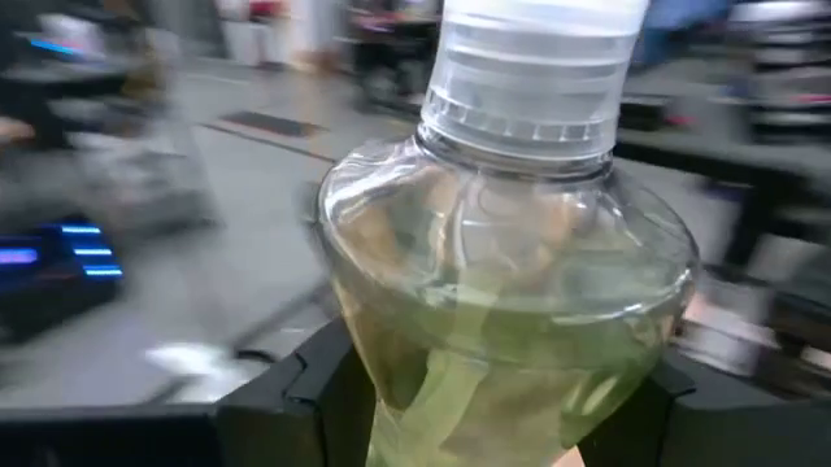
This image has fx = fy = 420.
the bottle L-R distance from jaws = 0.6 cm to the right
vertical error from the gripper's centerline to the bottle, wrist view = 2.8 cm up
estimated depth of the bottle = 6.9 cm
